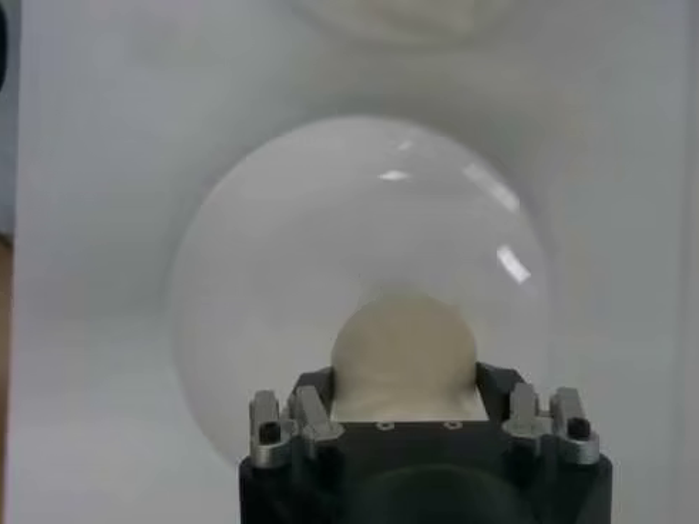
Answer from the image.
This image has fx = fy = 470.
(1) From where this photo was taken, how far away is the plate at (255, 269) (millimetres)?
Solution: 376 mm
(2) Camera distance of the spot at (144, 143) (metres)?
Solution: 0.370 m
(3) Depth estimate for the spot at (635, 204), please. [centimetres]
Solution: 43.8 cm
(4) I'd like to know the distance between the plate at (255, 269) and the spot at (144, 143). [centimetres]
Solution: 12.7 cm
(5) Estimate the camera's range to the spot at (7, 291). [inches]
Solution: 38.3 in
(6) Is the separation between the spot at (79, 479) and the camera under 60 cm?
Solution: Yes
